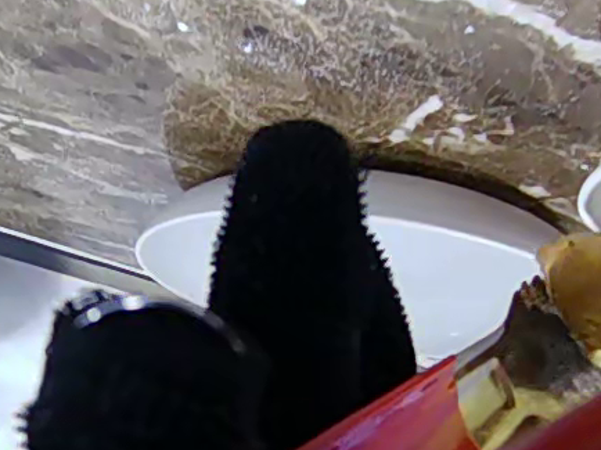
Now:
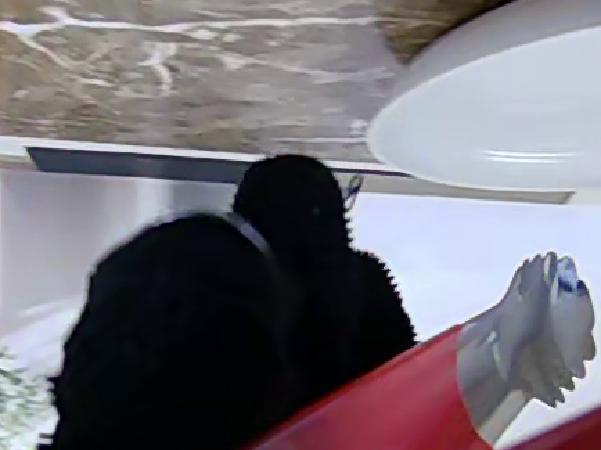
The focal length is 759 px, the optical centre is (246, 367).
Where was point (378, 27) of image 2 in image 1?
[154, 158]
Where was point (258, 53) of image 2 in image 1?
[44, 152]
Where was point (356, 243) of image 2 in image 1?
hidden
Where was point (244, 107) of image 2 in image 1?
[36, 197]
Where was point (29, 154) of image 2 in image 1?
out of view
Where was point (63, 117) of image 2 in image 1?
out of view
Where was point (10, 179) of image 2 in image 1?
out of view
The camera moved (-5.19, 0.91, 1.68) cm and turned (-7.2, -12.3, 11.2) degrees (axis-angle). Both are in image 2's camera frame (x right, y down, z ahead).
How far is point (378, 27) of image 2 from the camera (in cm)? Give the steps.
Same point in image 1: (154, 158)
Lens distortion: small
Corrected for the turn = (154, 158) rotated by (7.2, 12.3, -11.2) degrees = (267, 61)
Shift in x = 267 − 378 = -111 px
Pixels from centre = 267 − 246 = 21 px
Depth = (focal length × move right − pixels from centre × move ahead) / shift = (759 × (-5.19) − 21 × 1.68) / (-111) = (-3939.21 − 35.28) / (-111) = -3974.49 / (-111) = 35.8 cm
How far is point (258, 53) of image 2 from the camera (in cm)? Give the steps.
Same point in image 1: (44, 152)
Lens distortion: small
Corrected for the turn = (44, 152) rotated by (7.2, 12.3, -11.2) degrees = (159, 84)
Shift in x = 159 − 258 = -99 px
Pixels from centre = 159 − 246 = -87 px
Depth = (focal length × move right − pixels from centre × move ahead) / shift = (759 × (-5.19) − (-87) × 1.68) / (-99) = (-3939.21 − (-146.16)) / (-99) = -3793.05 / (-99) = 38.3 cm
